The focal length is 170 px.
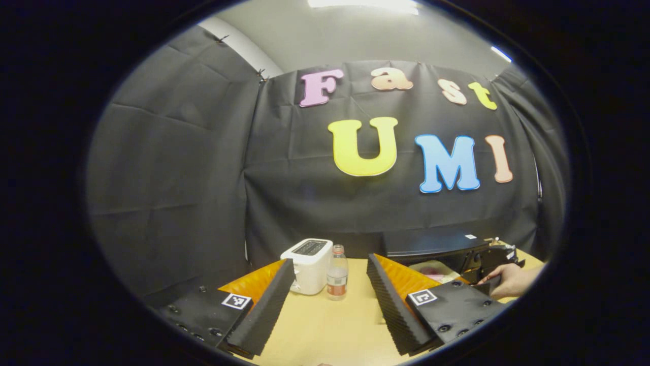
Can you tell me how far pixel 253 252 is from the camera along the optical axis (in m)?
0.829

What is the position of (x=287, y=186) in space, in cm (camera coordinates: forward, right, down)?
(81.1, -19.0, 0.1)

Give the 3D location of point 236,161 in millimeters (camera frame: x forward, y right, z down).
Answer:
(769, -470, -147)

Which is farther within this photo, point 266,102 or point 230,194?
point 266,102

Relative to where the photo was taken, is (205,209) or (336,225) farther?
(336,225)

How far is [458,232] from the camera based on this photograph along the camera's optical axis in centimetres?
42.8

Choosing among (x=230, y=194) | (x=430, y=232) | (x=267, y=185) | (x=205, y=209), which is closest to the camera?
(x=430, y=232)

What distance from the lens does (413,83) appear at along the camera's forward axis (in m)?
0.721

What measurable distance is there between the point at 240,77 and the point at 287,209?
3.688ft

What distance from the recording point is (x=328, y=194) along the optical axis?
0.767 meters

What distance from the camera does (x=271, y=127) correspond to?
0.896 meters

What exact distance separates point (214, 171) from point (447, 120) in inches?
49.37

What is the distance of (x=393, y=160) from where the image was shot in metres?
0.699

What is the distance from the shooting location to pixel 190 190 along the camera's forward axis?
0.510m

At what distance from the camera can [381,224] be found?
0.703 m

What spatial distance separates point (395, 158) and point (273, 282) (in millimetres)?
742

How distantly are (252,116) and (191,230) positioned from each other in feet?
2.822

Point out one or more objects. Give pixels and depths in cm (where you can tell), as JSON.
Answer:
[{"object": "wooden table", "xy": [330, 325]}, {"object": "small water bottle", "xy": [337, 272]}, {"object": "white toaster", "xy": [310, 264], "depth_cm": 41.4}, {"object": "oven", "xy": [431, 247], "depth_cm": 36.9}, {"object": "plate", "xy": [431, 269]}]
